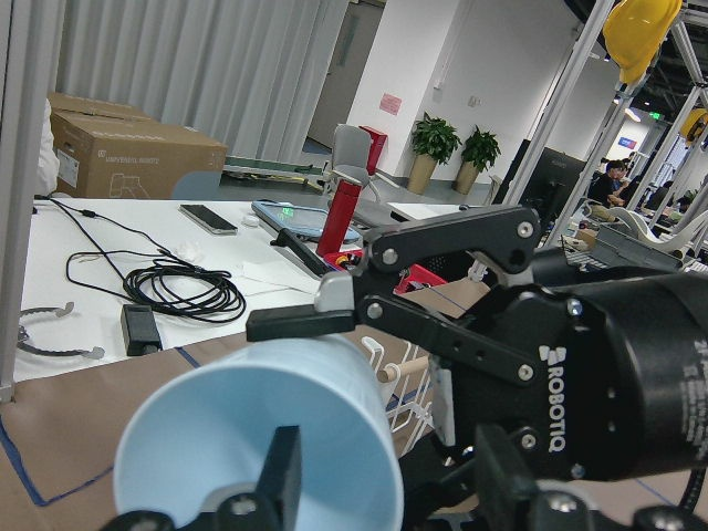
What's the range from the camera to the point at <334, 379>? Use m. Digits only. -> 0.144
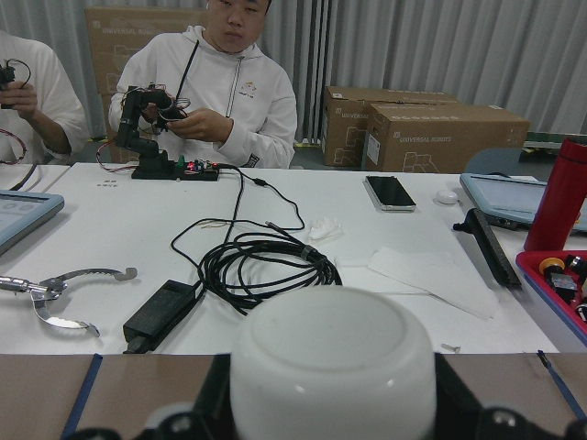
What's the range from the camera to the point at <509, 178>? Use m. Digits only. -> 1.042
